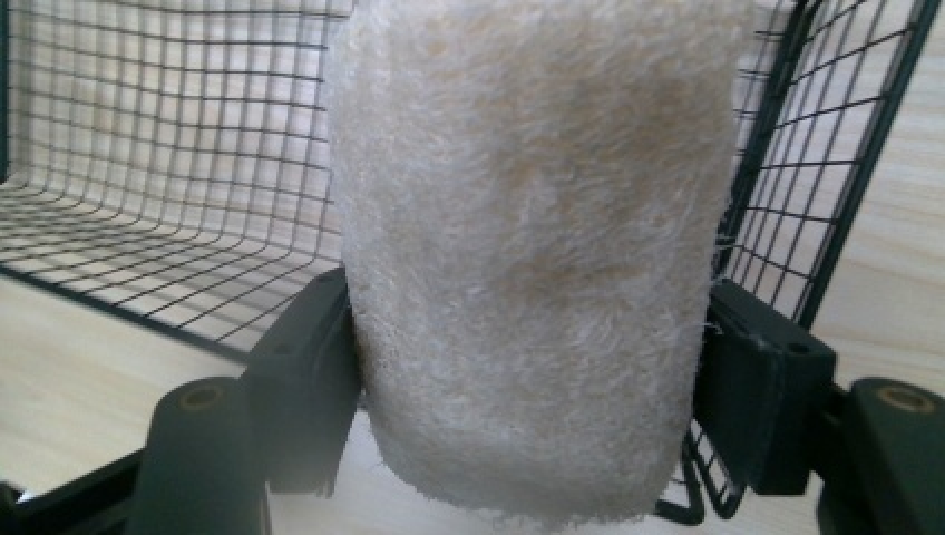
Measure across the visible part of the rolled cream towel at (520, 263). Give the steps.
True size ~ 5.2 cm
Edge pixels: (346, 263), (709, 263)
Size in the image = 709 - 346 = 363 px
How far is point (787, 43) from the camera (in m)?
0.16
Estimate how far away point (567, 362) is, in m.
0.07
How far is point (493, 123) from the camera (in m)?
0.06
